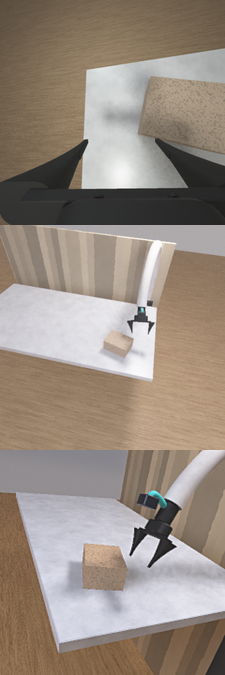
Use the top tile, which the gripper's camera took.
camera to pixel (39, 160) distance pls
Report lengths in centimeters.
Maybe 110.4 centimeters.
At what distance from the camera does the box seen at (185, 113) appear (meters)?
Somewhere near 0.141 meters.
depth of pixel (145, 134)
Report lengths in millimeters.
Estimated at 144 millimeters.
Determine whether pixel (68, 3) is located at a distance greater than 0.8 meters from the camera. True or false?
true
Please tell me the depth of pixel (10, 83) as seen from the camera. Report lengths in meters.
Pixel (10, 83) sits about 1.493 meters away.
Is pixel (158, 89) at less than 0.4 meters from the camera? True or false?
true
